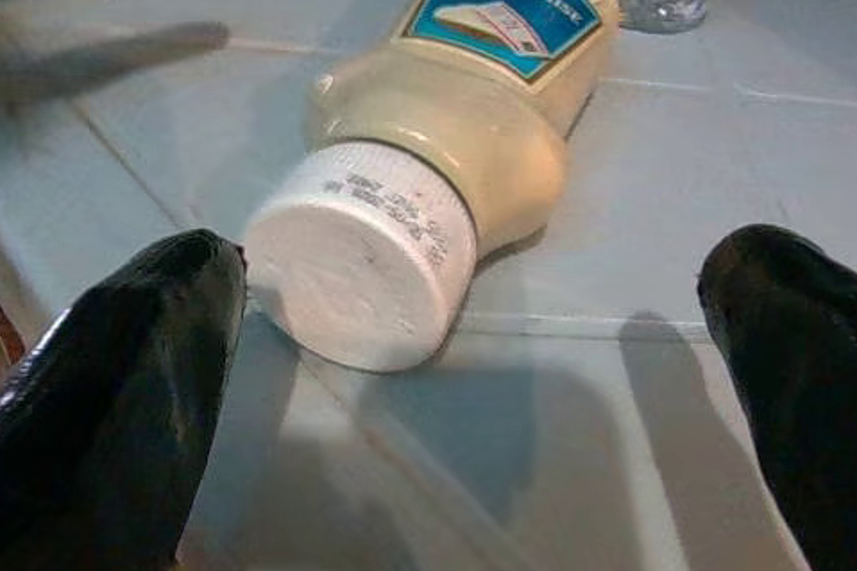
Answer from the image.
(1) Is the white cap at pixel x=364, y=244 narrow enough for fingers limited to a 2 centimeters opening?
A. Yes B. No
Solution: B
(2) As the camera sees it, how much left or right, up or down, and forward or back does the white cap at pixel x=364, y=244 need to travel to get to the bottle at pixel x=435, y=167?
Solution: 1.1 centimeters to the right, 1.3 centimeters up, 1.2 centimeters forward.
